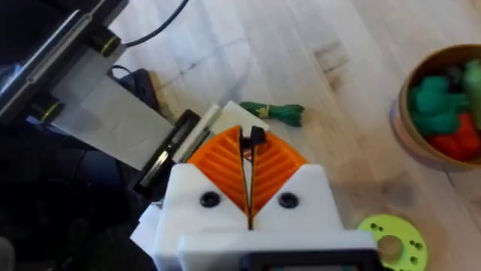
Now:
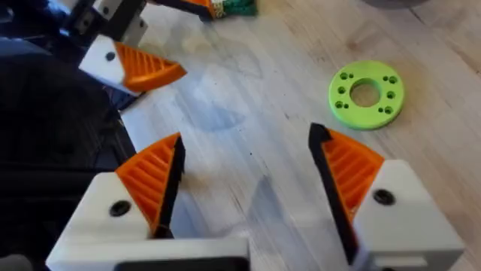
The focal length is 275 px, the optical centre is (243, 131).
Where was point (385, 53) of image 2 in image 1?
[415, 211]
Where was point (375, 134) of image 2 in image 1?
out of view
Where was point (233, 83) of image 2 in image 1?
hidden
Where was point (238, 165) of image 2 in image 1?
out of view
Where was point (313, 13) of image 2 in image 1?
[355, 145]
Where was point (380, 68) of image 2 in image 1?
[409, 230]
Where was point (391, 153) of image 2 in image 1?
out of view
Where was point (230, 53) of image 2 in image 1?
hidden
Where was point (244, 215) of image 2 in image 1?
out of view
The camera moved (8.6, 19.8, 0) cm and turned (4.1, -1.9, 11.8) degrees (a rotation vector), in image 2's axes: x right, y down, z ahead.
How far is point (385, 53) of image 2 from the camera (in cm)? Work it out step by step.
Match in image 1: (415, 211)
Lens distortion: small
Corrected for the turn = (415, 211) rotated by (-4.1, 1.9, -11.8) degrees = (447, 195)
Disparity in y = 195 - 53 = 142 px
Pixels from centre = 195 - 131 = 64 px
Depth = (focal length · move down - pixels from centre · move ahead) / disparity = (275 · 19.8 - 64 · 0) / 142 = (5445 - 0) / 142 = 5445 / 142 = 38.3 cm
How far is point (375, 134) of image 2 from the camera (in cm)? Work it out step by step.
Match in image 1: out of view, so can't triangulate
Depth ≈ 36.3 cm
